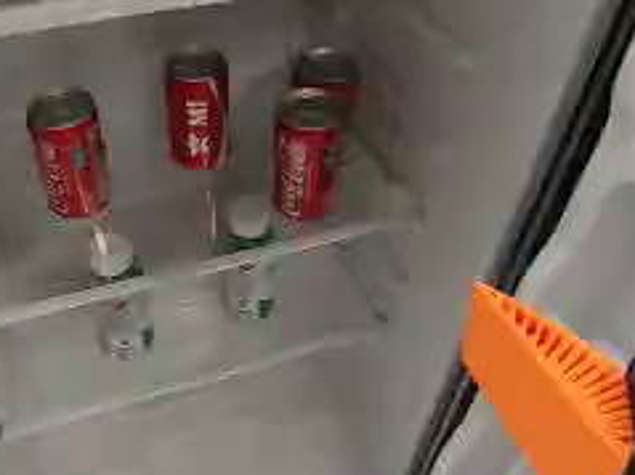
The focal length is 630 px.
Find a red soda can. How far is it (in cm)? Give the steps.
Pixel: (312, 115)
Endpoints: (296, 219), (315, 88)
Size in pixels = sqrt((315 - 296)^2 + (219 - 88)^2) = 132 px
Physical size: about 11.4 cm
Distance from the camera = focal length * physical size / size in pixels = 630 * 11.4 / 132 = 54.4 cm
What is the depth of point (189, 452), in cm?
72.7
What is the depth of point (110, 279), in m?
0.56
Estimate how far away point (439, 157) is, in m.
0.50
